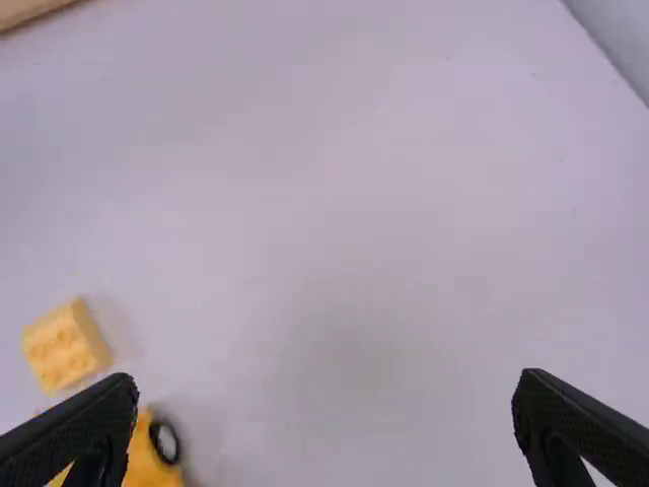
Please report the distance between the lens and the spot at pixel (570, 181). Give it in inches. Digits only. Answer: 10.7
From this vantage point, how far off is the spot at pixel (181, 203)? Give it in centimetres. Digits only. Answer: 26.1
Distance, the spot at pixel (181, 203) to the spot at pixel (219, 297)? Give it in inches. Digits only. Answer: 2.7
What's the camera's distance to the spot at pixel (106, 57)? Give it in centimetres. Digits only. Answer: 27.8
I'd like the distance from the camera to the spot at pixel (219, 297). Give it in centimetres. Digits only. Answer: 25.1
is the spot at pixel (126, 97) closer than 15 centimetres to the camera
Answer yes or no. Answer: no
